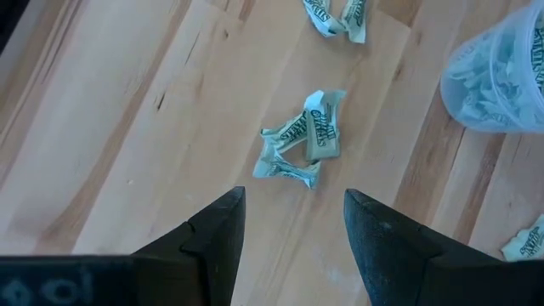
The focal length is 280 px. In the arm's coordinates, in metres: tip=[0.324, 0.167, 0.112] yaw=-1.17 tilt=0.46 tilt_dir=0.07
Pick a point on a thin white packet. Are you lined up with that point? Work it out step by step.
Thin white packet: at (524, 249)
Going straight down, the gripper lands at: (265, 191)
Offset right in the picture ~ 0.249 m
Offset up in the picture ~ -0.059 m
Picture right, in the arm's axes = (cos(yaw), sin(yaw)) = (cos(-1.17), sin(-1.17)) = (0.390, -0.921)
Picture up, in the arm's axes = (-sin(yaw), cos(yaw)) = (0.921, 0.390)
Move = offset right * picture right + offset up * picture up = 0.249 * (0.390, -0.921) + (-0.059) * (0.921, 0.390) = (0.043, -0.252) m
New position = tip + move = (0.324, 0.167) + (0.043, -0.252) = (0.367, -0.085) m
Distance to move = sqrt(0.043**2 + (-0.252)**2) = 0.256 m
Lined up (within 0.02 m)? 0.256 >= 0.02, so no
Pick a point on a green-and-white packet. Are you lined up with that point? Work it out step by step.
Green-and-white packet: at (321, 103)
Going straight down, the gripper lands at: (265, 191)
Offset right in the picture ~ 0.038 m
Offset up in the picture ~ 0.065 m
Picture right, in the arm's axes = (cos(yaw), sin(yaw)) = (cos(-1.17), sin(-1.17)) = (0.390, -0.921)
Picture up, in the arm's axes = (-sin(yaw), cos(yaw)) = (0.921, 0.390)
Move = offset right * picture right + offset up * picture up = 0.038 * (0.390, -0.921) + 0.065 * (0.921, 0.390) = (0.075, -0.010) m
New position = tip + move = (0.324, 0.167) + (0.075, -0.010) = (0.399, 0.157) m
Distance to move = sqrt(0.075**2 + (-0.010)**2) = 0.076 m
Lined up (within 0.02 m)? 0.076 >= 0.02, so no
